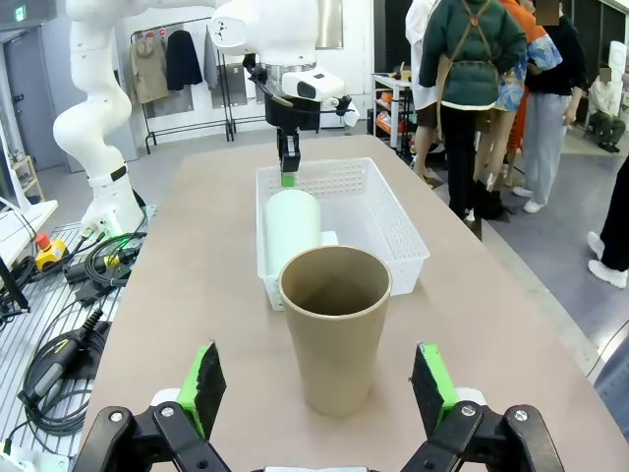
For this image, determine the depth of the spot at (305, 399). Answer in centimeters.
35.5

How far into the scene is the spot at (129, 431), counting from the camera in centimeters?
8.2

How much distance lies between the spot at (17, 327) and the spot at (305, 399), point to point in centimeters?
74.5

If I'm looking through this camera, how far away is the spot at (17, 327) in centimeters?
61.8

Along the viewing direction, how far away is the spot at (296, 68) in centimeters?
46.3

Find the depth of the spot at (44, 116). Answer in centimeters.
328.9

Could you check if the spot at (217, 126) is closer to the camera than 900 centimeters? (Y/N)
Y

